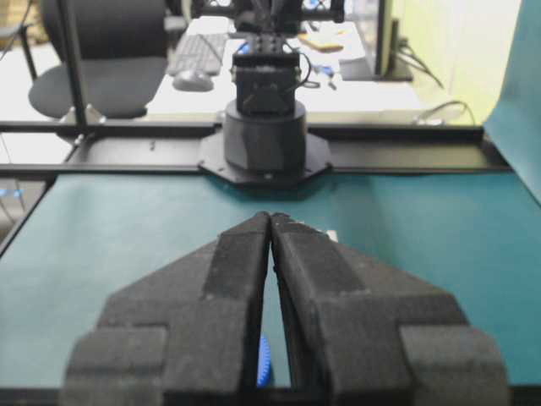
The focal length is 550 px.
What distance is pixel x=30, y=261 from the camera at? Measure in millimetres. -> 619
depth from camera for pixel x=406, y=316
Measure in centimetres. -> 8.6
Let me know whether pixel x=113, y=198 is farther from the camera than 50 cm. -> Yes.
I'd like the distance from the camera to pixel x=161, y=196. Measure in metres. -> 0.753
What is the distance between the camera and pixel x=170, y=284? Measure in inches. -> 3.9
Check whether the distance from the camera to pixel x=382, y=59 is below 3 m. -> Yes.
